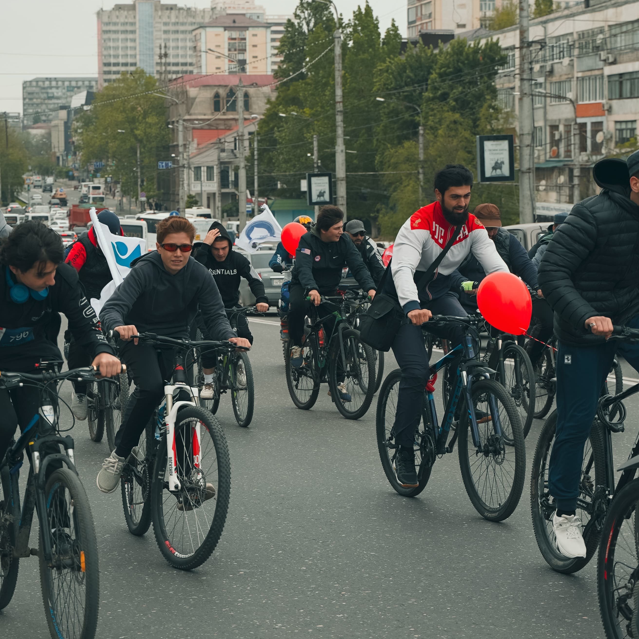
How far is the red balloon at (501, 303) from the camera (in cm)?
661.7
